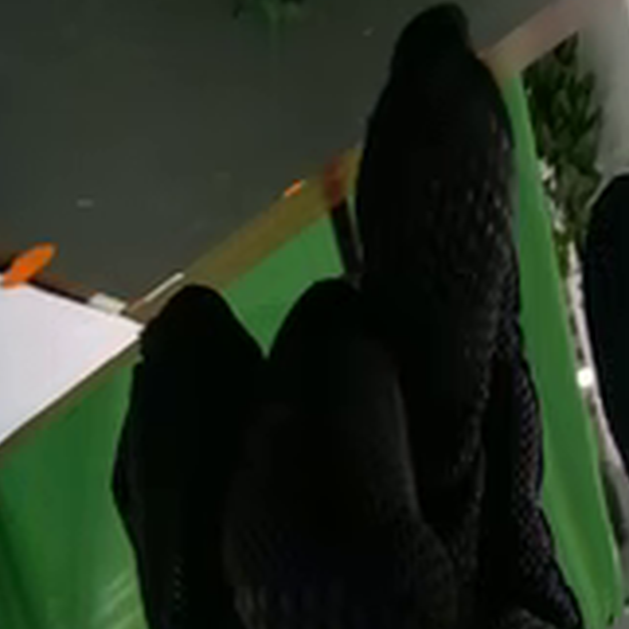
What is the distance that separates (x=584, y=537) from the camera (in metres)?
1.241

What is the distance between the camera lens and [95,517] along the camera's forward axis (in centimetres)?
121.4

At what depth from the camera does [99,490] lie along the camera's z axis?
1.216 metres

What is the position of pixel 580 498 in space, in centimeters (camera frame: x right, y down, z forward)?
(81.1, 31.5, 124.8)

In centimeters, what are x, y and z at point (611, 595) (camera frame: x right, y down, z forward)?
(89.9, 48.0, 122.1)

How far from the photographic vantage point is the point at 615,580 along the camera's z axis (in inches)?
48.07

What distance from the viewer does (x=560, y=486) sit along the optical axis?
4.141 ft

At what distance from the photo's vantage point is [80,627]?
3.940 ft

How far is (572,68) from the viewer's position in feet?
7.424

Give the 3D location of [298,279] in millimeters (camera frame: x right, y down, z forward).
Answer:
(-38, -54, 1236)

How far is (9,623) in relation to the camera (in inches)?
46.70

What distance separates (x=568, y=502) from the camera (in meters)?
1.255
